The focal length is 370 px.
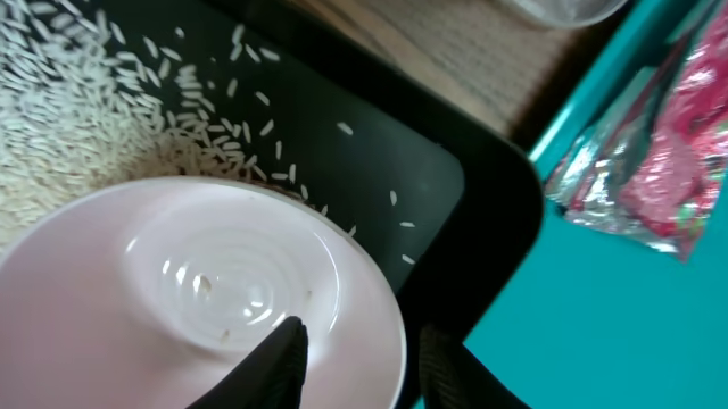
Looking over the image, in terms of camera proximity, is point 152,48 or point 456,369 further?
point 152,48

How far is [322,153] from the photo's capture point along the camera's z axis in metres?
0.14

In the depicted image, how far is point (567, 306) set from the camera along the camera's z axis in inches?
6.70

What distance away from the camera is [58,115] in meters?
0.13

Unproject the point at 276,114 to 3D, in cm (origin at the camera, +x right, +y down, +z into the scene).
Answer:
(-3.2, -3.3, 13.4)

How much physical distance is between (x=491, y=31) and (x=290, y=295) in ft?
0.41

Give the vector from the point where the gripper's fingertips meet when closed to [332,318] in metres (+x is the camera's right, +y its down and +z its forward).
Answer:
(-0.012, 0.010, 0.049)

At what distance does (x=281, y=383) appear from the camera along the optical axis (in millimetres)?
72

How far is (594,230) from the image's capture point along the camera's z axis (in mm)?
156

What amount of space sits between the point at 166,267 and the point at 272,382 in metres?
0.09

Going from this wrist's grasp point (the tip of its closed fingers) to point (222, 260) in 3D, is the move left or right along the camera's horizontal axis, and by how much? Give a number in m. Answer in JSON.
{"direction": "left", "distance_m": 0.052}

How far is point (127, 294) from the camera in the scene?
0.432 ft

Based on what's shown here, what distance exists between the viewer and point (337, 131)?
0.14 metres

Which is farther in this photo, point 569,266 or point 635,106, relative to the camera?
point 569,266

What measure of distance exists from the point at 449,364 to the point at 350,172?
0.284 ft

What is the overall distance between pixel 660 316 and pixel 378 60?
18.2cm

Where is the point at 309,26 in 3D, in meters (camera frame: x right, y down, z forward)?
(-0.017, -0.054, 0.110)

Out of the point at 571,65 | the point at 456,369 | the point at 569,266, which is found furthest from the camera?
the point at 569,266

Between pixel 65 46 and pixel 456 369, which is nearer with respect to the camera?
pixel 456 369

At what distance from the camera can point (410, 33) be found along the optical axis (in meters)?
0.13

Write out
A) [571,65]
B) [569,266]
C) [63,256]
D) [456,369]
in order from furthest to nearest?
1. [569,266]
2. [571,65]
3. [63,256]
4. [456,369]

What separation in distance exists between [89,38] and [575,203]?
18.5 centimetres

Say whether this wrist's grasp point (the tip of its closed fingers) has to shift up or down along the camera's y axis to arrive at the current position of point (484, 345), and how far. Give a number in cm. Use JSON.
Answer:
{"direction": "down", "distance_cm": 3.2}

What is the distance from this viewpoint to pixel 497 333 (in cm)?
17.1

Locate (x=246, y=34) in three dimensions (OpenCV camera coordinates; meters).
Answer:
(-0.040, -0.058, 0.125)

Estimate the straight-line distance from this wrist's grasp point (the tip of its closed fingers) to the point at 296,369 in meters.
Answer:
0.02
